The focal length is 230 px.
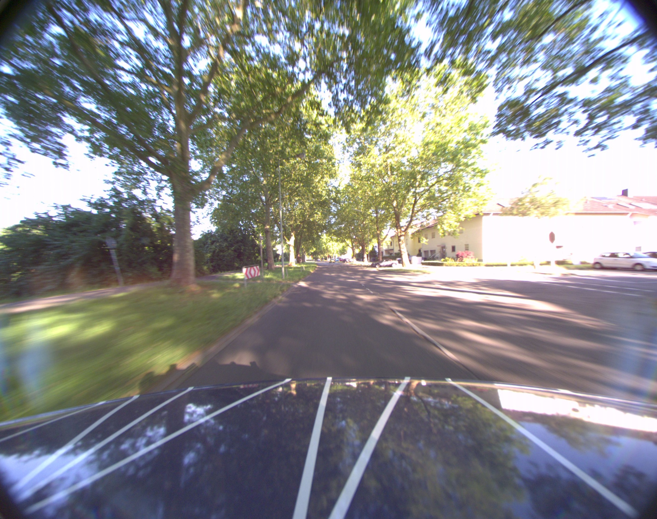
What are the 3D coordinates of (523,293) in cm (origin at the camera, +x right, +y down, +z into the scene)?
(819, 131, 975)

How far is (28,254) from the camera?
1298 centimetres

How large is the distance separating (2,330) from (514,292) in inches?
615

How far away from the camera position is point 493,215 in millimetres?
29621

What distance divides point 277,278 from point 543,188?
19891 millimetres

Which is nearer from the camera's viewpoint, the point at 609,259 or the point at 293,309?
the point at 293,309

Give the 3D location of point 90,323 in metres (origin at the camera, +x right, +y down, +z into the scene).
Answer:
(-5.52, 1.43, 5.32)

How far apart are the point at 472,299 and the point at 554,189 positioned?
15.4 m

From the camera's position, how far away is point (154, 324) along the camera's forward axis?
213 inches

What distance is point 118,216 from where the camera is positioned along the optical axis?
53.4 feet

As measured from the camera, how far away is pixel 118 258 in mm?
14723

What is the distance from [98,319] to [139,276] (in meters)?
11.9

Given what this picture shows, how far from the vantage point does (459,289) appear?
36.9 ft

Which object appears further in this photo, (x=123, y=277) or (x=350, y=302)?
(x=123, y=277)

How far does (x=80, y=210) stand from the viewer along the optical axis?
55.6 ft

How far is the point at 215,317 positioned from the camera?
240 inches

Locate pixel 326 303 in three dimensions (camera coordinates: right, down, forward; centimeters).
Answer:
(-13, 155, 871)

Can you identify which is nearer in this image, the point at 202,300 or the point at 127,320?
the point at 127,320

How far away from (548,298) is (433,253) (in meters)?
36.5

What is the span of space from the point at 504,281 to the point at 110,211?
2622cm

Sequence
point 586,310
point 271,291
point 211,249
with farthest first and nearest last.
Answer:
point 211,249 → point 271,291 → point 586,310

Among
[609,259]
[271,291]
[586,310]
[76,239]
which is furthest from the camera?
[609,259]

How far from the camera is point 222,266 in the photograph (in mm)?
27679
